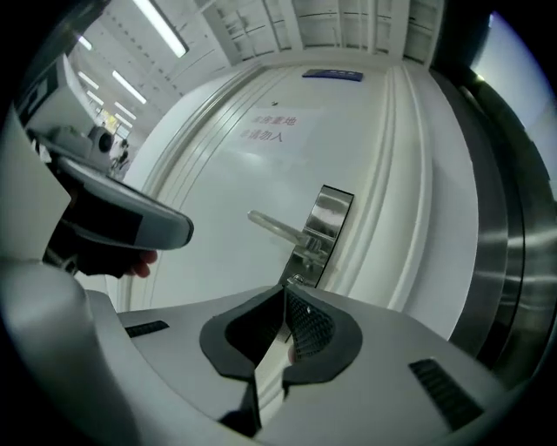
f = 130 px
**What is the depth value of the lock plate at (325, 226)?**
The depth is 24.5 cm.

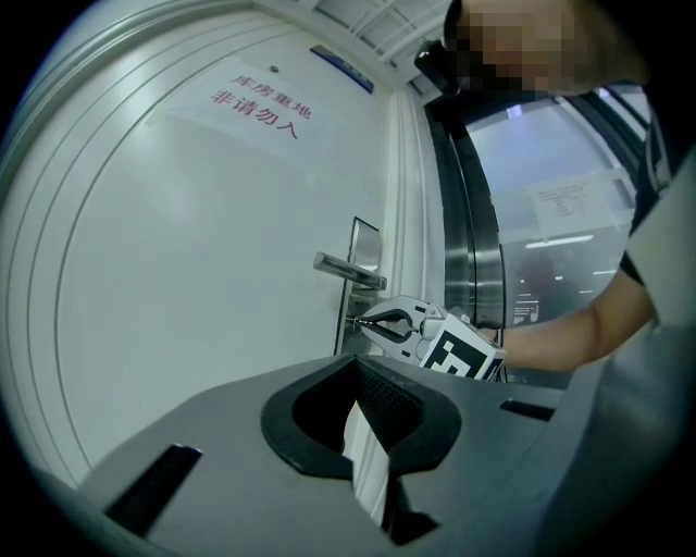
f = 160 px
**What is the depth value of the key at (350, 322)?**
The depth is 28.7 cm.

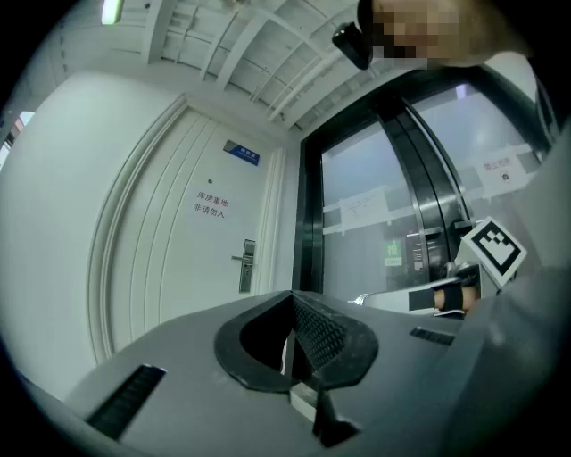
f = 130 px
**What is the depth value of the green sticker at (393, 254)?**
The depth is 62.0 cm.

